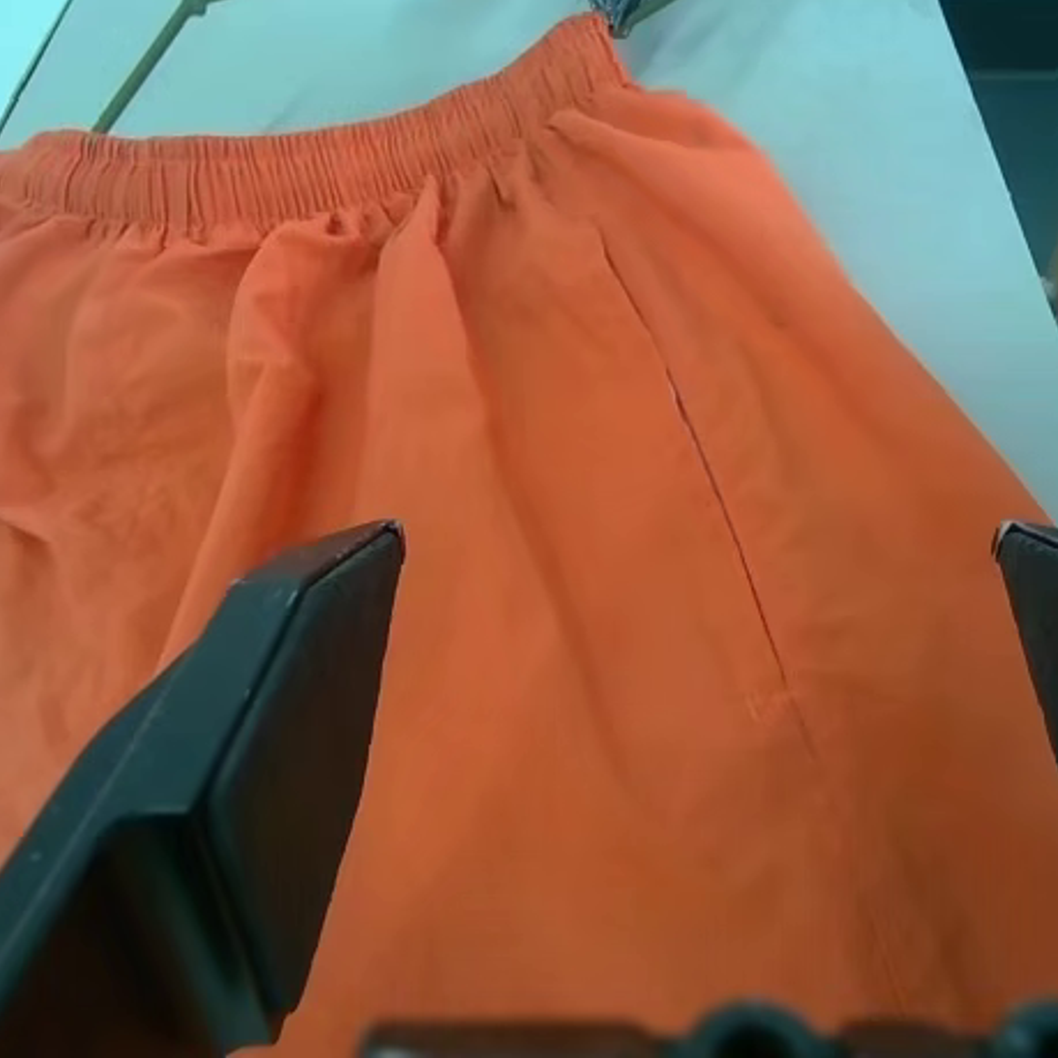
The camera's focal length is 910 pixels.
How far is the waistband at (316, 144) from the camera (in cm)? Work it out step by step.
Physical span ≈ 18.0 cm
Opposite edges: (37, 206), (629, 75)
Span in the image = √((629 - 37)² + (206 - 75)²) = 606 px
Depth = focal length · physical span / span in the image = 910 · 18.0 / 606 = 27.0 cm
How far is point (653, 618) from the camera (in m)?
0.178
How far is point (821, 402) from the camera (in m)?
0.191
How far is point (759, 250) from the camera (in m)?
0.210
